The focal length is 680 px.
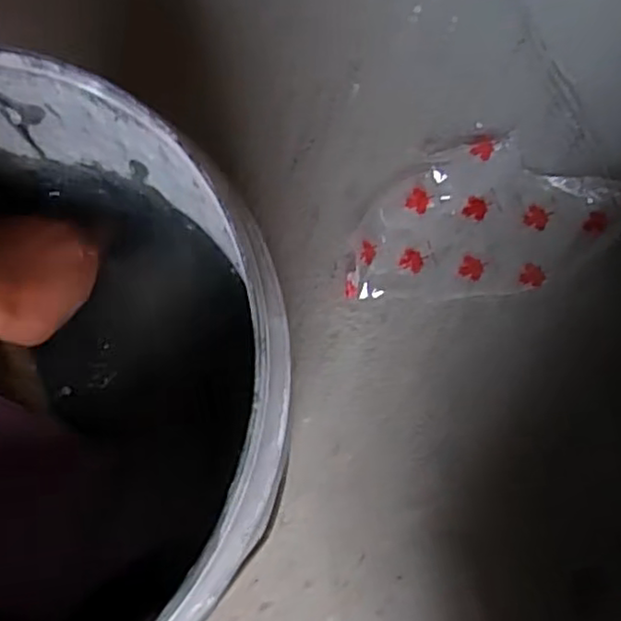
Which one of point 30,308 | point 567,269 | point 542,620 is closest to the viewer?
point 30,308

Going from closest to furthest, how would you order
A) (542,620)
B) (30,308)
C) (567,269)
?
(30,308)
(542,620)
(567,269)

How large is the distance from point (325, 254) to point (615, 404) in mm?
300

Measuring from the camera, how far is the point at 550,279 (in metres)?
0.647

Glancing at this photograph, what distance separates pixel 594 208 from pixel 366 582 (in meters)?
0.415

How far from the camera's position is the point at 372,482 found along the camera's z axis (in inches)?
24.46

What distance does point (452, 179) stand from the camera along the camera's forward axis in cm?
67.0

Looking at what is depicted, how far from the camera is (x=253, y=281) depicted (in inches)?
11.13

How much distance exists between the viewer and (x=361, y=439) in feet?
2.070

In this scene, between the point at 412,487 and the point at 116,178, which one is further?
the point at 412,487

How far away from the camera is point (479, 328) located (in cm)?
64.5

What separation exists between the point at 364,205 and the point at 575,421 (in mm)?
283

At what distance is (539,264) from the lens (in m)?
0.652

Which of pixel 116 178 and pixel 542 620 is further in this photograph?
pixel 542 620

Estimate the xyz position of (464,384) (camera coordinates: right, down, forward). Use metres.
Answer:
(0.145, 0.069, 0.631)

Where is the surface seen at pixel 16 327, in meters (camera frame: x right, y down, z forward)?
(-0.167, 0.009, 0.390)

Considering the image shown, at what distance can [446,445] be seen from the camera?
619 mm

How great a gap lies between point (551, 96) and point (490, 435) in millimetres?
349

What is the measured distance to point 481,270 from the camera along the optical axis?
0.655 meters

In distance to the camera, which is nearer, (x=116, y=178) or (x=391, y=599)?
(x=116, y=178)

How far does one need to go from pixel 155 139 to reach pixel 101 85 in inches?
1.28

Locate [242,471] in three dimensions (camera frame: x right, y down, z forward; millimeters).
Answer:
(-26, 62, 262)

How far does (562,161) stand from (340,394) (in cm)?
32.0
